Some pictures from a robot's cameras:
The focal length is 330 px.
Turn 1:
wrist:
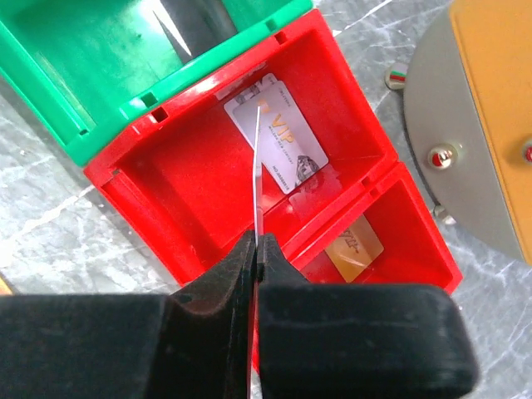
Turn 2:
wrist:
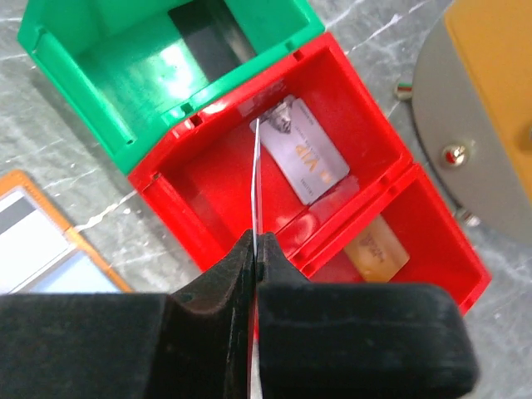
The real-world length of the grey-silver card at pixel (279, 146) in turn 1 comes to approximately nine centimetres.
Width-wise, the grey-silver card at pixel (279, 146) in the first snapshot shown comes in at five centimetres.
